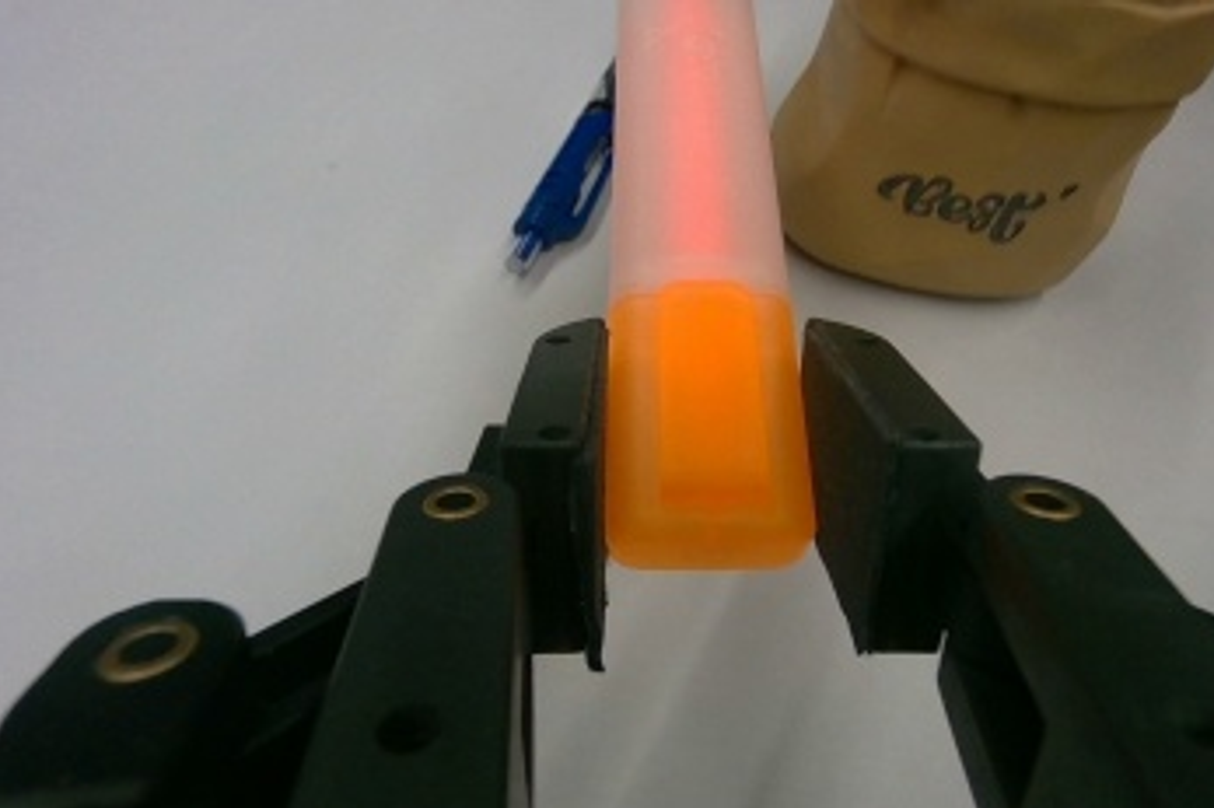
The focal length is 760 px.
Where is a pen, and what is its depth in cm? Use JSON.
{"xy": [554, 215], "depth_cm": 19.6}
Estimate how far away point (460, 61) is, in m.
0.240
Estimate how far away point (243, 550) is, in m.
0.150
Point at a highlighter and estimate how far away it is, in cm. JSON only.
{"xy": [708, 508], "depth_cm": 8.1}
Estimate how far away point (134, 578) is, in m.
0.146
